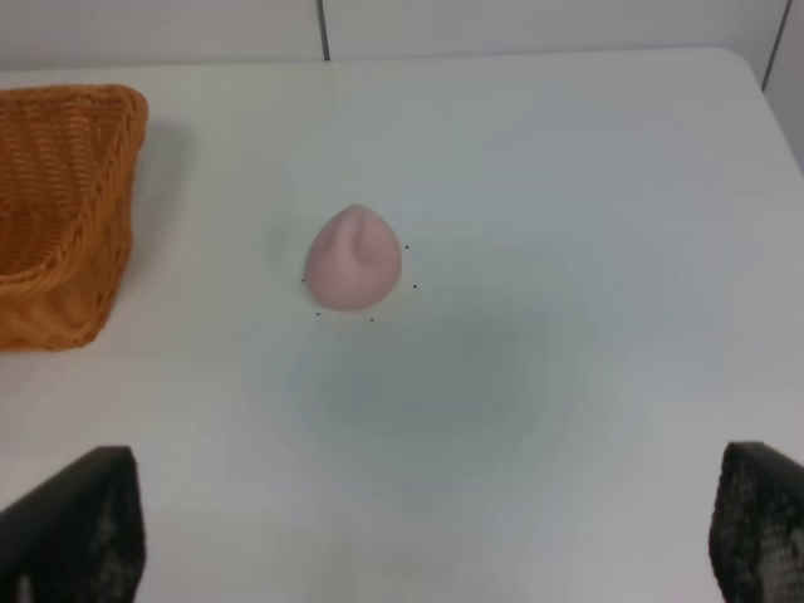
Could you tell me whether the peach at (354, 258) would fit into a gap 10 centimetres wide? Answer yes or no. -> Yes
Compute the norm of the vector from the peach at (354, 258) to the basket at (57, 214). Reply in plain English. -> The estimated distance from the basket at (57, 214) to the peach at (354, 258) is 23.6 centimetres.
